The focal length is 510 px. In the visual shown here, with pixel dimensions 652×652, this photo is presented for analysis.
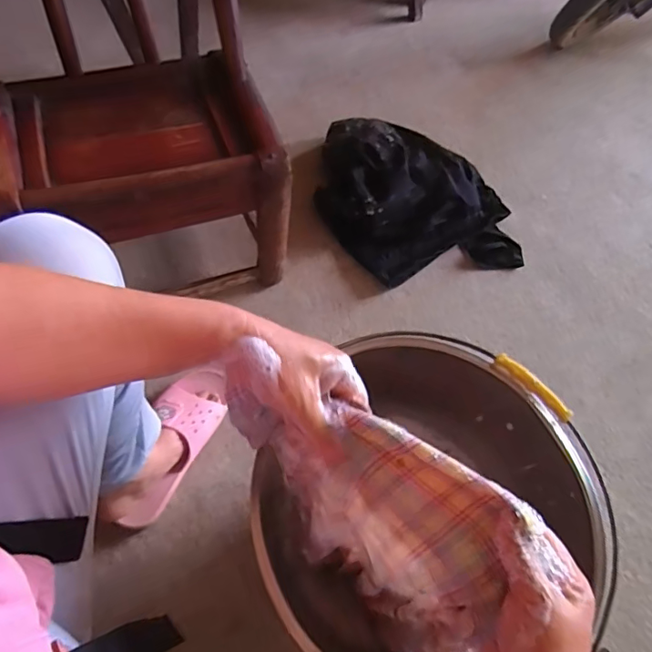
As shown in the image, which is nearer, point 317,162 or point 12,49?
point 317,162

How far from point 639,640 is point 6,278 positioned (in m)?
0.85

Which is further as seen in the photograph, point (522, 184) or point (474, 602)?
point (522, 184)

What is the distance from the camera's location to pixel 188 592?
0.67 m

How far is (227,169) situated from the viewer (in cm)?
65.5

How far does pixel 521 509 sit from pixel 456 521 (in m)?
0.04

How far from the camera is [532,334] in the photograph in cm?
91.1

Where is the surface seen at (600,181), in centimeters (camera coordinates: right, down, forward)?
(60.4, -31.8, 111.8)

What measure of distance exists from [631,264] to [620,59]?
75.1 cm

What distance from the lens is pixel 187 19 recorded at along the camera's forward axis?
1096 millimetres

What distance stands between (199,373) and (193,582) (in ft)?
0.96

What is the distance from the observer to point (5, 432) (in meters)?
0.34

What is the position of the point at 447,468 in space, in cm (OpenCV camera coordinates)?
(8.2, 9.6, 34.4)

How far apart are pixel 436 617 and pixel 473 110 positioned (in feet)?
3.80

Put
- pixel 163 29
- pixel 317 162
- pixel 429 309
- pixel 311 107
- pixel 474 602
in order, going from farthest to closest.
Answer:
pixel 163 29 > pixel 311 107 > pixel 317 162 > pixel 429 309 > pixel 474 602

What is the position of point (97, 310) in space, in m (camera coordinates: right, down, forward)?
(-0.139, -0.010, 0.310)

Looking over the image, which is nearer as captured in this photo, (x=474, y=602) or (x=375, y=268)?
(x=474, y=602)

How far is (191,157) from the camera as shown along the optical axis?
0.68 metres

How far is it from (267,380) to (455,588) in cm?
19.1

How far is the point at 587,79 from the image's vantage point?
4.262 ft

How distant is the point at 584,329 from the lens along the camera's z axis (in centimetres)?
92.2

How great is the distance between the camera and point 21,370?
29.5 centimetres

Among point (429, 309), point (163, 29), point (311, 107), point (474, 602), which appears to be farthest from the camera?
point (163, 29)
